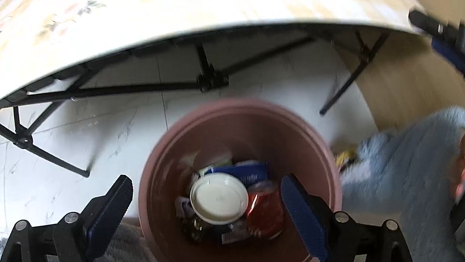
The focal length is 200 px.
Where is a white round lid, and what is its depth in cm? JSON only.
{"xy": [219, 199], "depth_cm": 29.5}
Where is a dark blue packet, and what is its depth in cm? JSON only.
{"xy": [248, 172], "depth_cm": 36.3}
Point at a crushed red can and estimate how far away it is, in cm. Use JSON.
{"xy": [264, 210], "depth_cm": 32.0}
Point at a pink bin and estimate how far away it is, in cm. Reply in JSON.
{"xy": [240, 190], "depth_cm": 30.3}
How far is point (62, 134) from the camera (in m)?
0.610
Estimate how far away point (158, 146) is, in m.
0.245
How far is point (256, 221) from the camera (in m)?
0.308
